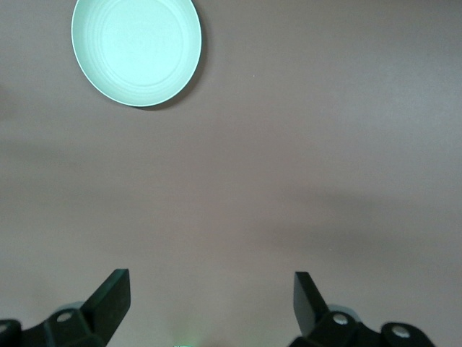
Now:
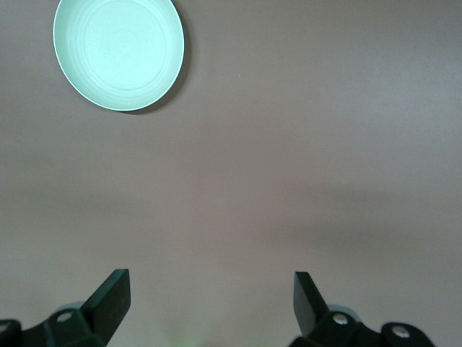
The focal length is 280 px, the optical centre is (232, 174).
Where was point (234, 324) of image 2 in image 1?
[236, 323]
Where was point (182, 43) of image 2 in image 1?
[199, 42]
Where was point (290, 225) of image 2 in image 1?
[297, 226]
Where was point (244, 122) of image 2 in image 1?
[256, 122]
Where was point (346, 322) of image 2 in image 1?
on the gripper
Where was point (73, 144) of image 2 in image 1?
[85, 137]
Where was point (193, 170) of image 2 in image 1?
[204, 168]
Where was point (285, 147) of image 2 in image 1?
[296, 149]
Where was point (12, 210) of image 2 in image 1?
[20, 201]
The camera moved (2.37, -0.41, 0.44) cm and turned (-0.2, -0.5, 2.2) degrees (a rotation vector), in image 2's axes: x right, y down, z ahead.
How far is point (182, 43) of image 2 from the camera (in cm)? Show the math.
Match in image 1: (199, 42)
Lens distortion: small
With the camera's turn undone = (199, 42) rotated by (0.2, 0.5, -2.2) degrees = (196, 42)
Disparity in x = 196 - 182 = 14 px
Pixels from centre = 196 - 232 = -36 px
Depth = (focal length * move right - pixels from centre * move ahead) / disparity = (280 * 2.37 - (-36) * 0.44) / 14 = (663.6 - (-15.84)) / 14 = 679.44 / 14 = 48.5 cm
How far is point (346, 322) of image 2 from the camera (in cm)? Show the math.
Match in image 1: it moves with the camera, so can't triangulate
Estimated depth: about 10.1 cm
